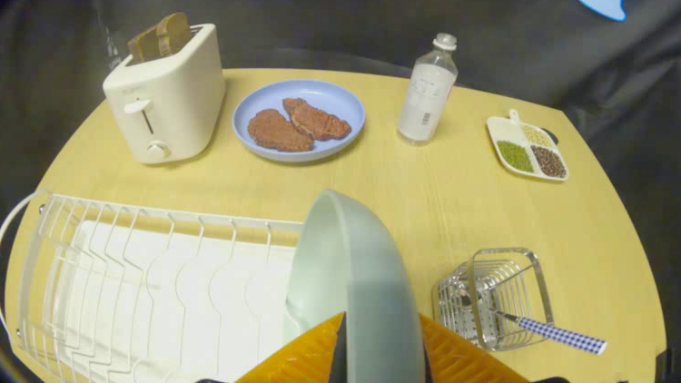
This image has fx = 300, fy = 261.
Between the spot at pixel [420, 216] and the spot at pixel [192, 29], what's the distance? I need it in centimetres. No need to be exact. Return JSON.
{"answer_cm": 50}

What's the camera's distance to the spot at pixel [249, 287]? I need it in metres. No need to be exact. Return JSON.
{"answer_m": 0.28}

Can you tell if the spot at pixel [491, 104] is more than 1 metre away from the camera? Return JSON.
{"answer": false}

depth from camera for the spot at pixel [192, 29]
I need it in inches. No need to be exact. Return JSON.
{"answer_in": 15}

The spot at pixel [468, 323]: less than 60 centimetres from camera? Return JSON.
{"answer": true}

